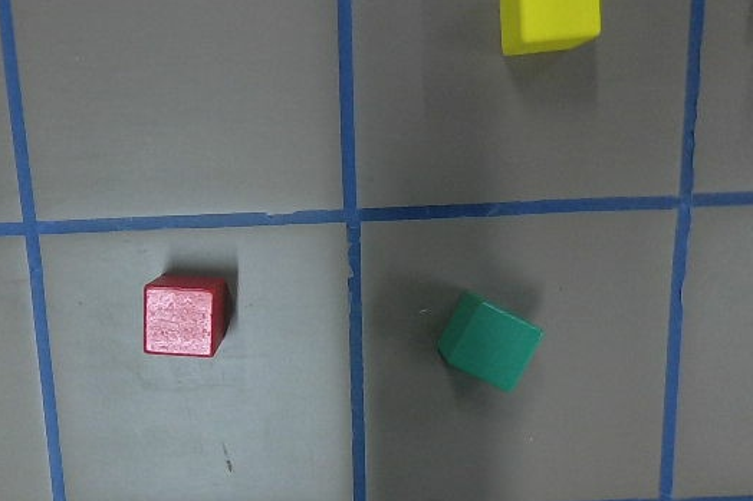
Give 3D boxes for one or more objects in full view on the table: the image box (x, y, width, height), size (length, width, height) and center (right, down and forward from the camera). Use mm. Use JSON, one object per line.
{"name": "red block", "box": [144, 274, 86, 83], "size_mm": [53, 50, 62], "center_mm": [-134, 41, 474]}
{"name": "green block", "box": [438, 291, 105, 99], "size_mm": [59, 52, 46], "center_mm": [79, 63, 504]}

